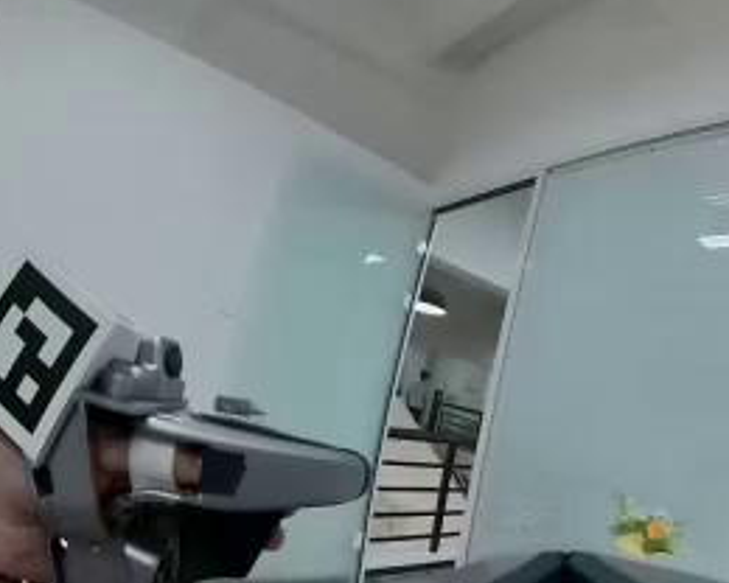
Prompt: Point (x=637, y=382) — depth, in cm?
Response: 104.4

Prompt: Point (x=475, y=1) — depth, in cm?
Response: 227.0

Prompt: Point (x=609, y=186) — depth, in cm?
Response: 140.6

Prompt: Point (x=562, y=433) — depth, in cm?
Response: 124.0

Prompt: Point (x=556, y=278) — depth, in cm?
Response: 149.9

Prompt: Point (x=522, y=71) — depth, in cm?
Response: 227.3

